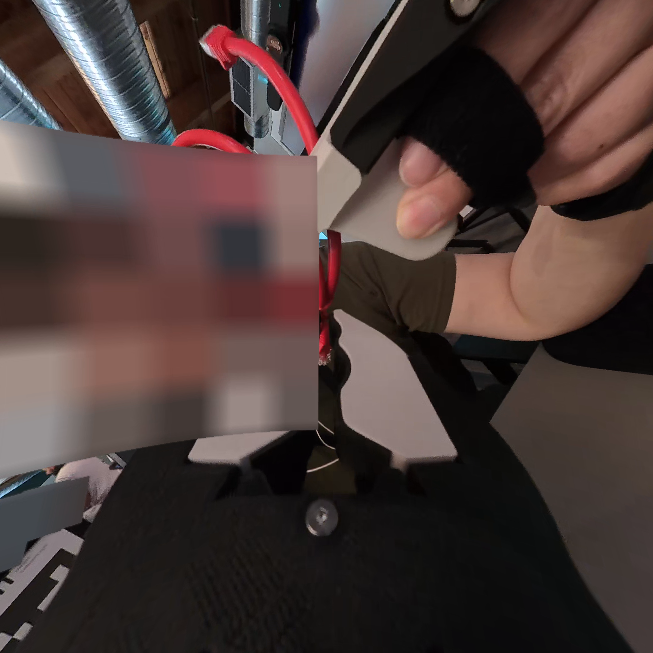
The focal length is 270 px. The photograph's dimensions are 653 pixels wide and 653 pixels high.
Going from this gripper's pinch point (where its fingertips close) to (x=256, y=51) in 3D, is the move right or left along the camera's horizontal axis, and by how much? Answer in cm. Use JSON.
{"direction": "left", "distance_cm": 2.6}

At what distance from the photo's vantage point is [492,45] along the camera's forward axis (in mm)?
66

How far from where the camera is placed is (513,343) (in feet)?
1.652

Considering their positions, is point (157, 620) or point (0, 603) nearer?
point (157, 620)

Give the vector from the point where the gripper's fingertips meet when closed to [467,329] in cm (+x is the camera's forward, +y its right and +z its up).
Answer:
(19.8, 17.8, -1.0)

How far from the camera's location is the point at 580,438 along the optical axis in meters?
0.234

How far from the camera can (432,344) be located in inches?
20.34

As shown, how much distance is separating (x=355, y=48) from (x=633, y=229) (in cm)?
161.4

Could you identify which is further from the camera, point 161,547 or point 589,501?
point 589,501

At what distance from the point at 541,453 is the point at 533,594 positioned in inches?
10.85

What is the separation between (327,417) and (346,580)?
1.109 ft

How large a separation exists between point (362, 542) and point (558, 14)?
0.401ft

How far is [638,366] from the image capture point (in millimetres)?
232

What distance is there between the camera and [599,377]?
257 mm

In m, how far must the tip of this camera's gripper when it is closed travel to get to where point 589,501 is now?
0.245

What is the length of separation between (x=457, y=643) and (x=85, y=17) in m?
2.544

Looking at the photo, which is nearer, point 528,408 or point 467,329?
point 528,408

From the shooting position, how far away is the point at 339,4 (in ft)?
3.800

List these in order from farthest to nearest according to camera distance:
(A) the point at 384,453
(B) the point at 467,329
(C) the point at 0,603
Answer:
(C) the point at 0,603 → (B) the point at 467,329 → (A) the point at 384,453

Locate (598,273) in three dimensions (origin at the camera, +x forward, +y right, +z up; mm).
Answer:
(215, 213, 41)

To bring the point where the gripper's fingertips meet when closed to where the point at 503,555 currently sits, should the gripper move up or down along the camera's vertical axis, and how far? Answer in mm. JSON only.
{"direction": "down", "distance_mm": 45}

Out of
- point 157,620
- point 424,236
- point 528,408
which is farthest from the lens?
point 528,408

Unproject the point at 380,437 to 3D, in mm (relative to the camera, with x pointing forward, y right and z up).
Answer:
(69, 13, -28)

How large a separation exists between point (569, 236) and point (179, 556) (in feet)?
0.918

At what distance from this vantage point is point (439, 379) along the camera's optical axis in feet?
0.283

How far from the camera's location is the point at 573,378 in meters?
0.275

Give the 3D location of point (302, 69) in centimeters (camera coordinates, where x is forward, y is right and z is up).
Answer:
(151.9, -13.1, 142.5)
